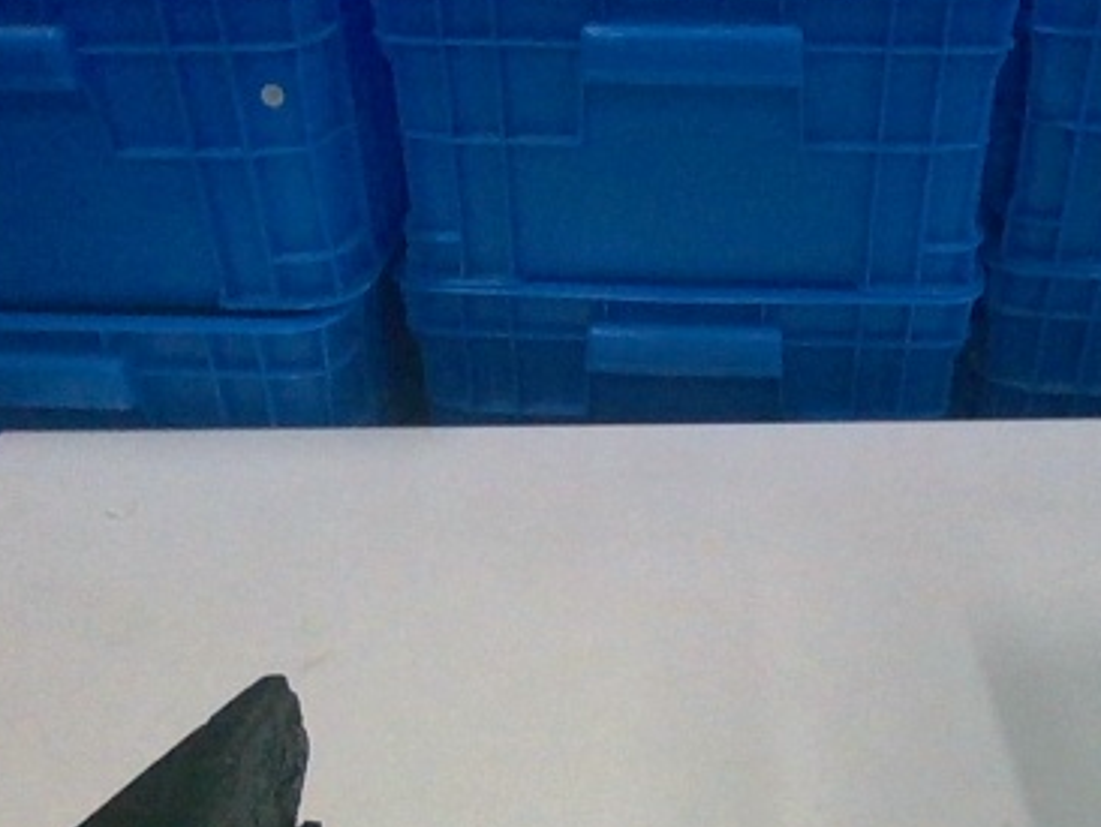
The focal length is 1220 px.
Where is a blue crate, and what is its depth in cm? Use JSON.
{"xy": [753, 124], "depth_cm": 58.7}
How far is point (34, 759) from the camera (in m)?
0.420
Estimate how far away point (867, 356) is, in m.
0.650
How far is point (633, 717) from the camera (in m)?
0.439
